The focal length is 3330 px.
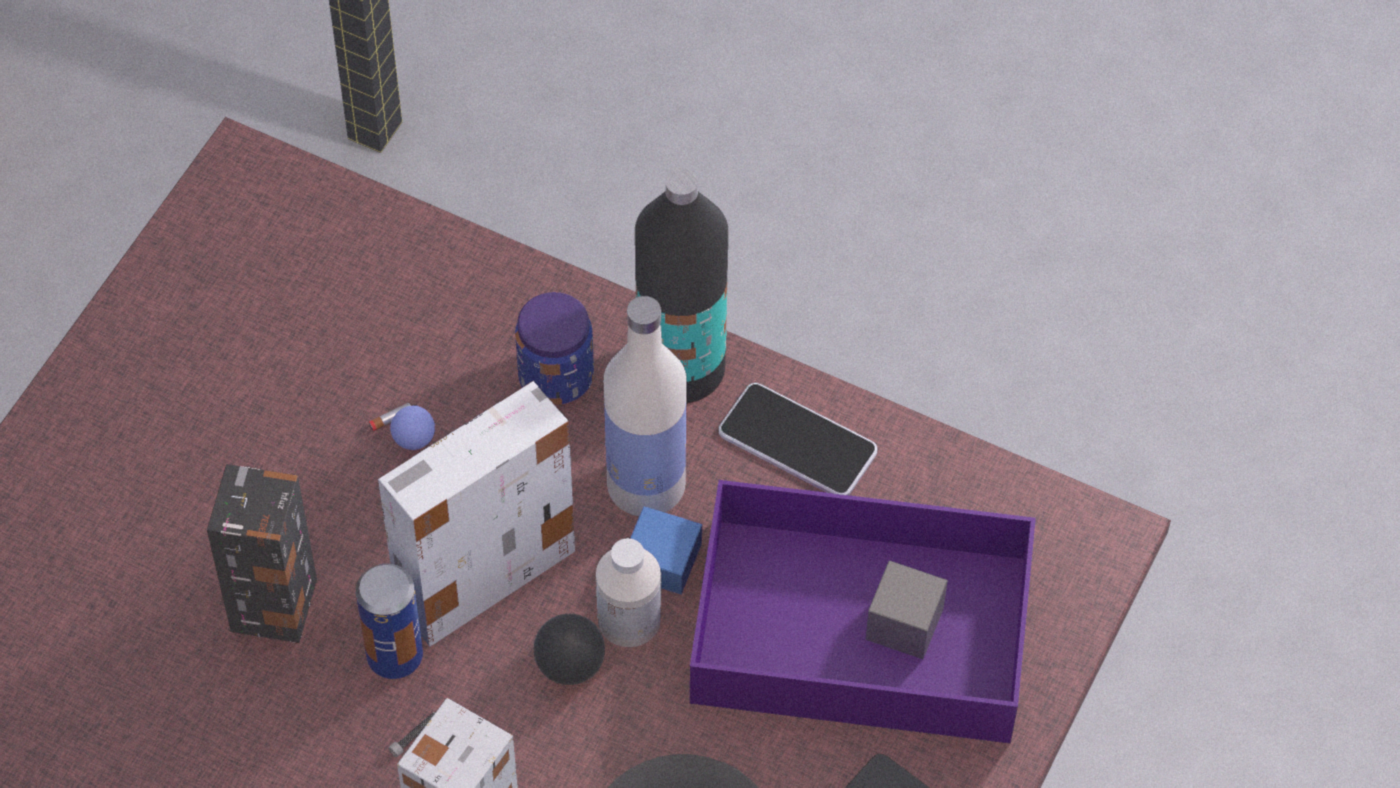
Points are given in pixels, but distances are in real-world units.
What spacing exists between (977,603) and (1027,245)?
1.45m

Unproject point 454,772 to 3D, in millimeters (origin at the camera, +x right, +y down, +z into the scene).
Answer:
(-209, 322, 2832)

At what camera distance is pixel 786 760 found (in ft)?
10.08

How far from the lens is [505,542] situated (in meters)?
3.08

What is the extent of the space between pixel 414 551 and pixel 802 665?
1.290 feet

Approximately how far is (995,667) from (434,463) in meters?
0.57

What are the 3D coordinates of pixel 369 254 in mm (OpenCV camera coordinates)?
(-335, -141, 3373)

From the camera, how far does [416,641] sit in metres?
3.08

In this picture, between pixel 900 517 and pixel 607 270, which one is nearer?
pixel 900 517

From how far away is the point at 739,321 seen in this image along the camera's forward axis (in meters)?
4.47

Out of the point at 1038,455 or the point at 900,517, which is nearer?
the point at 900,517

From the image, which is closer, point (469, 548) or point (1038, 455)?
point (469, 548)

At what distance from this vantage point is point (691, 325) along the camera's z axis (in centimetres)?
316.4

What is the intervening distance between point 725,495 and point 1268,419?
1431 mm

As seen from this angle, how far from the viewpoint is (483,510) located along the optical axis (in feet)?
9.86

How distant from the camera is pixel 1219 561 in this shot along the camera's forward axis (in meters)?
4.28

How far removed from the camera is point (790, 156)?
4617mm
